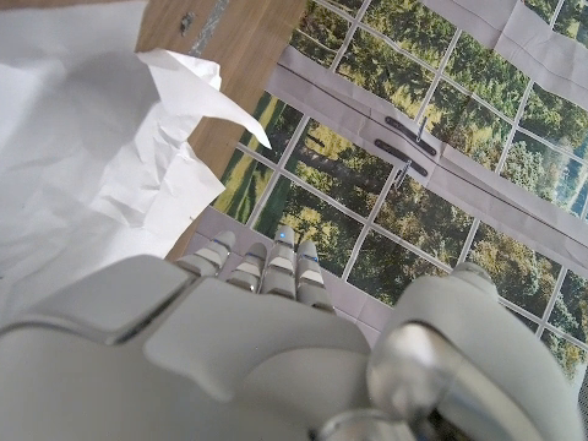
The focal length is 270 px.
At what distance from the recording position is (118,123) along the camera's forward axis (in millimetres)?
197

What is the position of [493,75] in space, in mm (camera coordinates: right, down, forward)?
(436, -293, 560)

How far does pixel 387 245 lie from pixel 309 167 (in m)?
0.21

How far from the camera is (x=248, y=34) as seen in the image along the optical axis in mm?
357

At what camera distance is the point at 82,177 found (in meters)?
0.19

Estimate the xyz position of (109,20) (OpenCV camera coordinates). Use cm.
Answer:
(-6.7, -6.9, 11.2)

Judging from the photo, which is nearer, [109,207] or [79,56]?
[79,56]

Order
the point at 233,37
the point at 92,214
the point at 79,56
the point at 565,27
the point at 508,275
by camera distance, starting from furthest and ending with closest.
the point at 565,27
the point at 508,275
the point at 233,37
the point at 92,214
the point at 79,56

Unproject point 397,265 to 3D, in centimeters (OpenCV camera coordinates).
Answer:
(20.6, 8.2, 51.5)

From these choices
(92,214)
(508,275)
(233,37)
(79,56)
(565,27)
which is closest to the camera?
(79,56)

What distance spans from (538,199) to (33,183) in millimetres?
741

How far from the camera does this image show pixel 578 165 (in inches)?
20.77

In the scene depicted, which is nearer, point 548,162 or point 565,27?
point 548,162

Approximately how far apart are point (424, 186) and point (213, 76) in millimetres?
456

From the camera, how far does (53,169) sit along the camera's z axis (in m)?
0.17

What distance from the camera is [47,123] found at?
15.1 centimetres

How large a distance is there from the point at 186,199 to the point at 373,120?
39.1 centimetres

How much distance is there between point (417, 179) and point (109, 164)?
1.623 ft

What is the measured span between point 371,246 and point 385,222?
0.171ft

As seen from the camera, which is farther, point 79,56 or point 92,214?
point 92,214

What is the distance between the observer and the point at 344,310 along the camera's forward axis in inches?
19.96

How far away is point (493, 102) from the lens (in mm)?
552

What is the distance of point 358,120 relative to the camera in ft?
1.77
